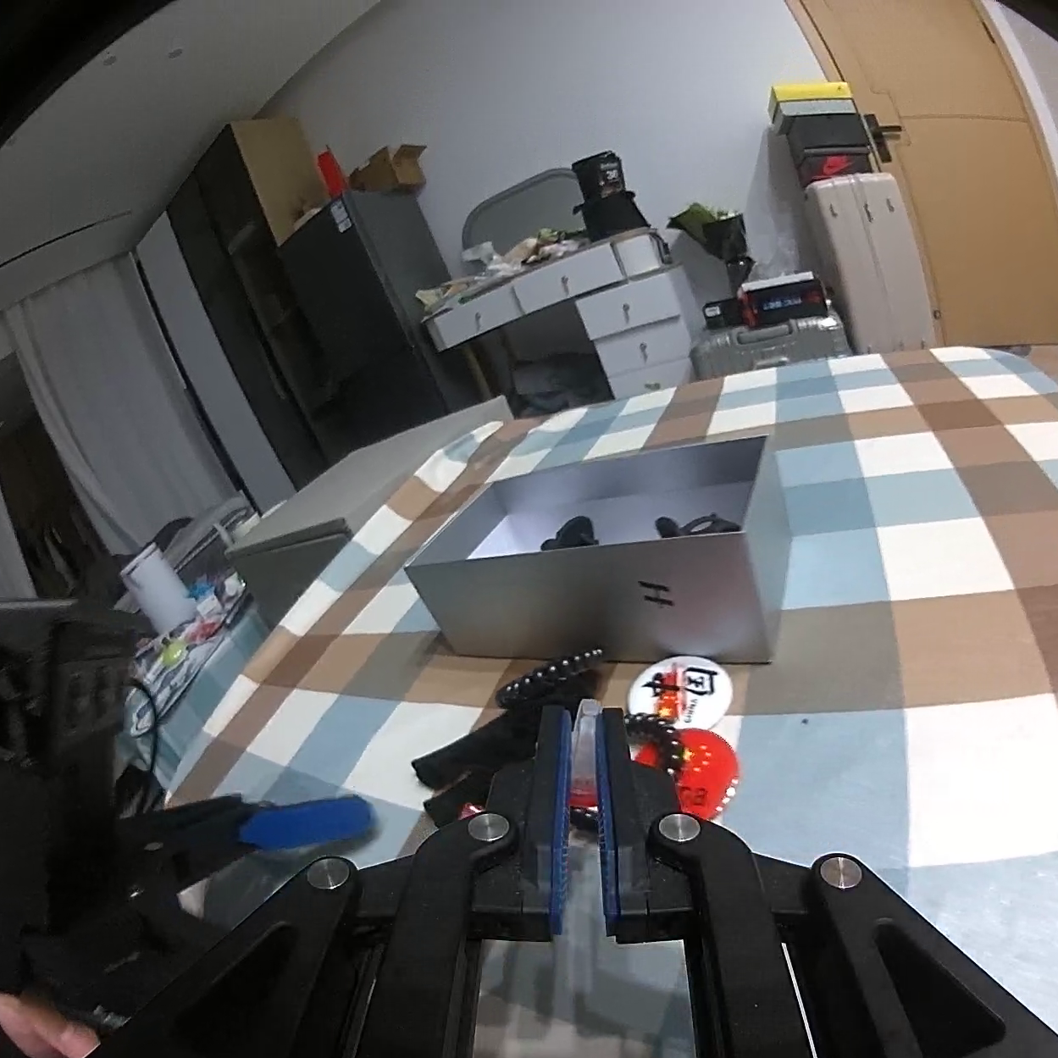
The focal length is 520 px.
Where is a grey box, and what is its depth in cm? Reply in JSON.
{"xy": [647, 598], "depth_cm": 21.3}
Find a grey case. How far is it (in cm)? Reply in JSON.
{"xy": [812, 338], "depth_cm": 122.8}
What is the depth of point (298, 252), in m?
1.68
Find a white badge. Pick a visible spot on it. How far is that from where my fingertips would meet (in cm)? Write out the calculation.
Where the fingertips would meet: at (587, 732), depth ≈ 12.9 cm
White badge: at (680, 689), depth ≈ 20.7 cm
Ahead = object depth - fingertip depth = 20.7 - 12.9 = 7.8 cm
Right of the fingertips ≈ 3.8 cm
Down from the fingertips ≈ 0.5 cm
Distance = sqrt(ahead^2 + right^2 + down^2) = sqrt(7.8^2 + 3.8^2 + 0.5^2) = 8.7 cm
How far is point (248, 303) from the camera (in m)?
2.00
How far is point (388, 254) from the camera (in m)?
1.72
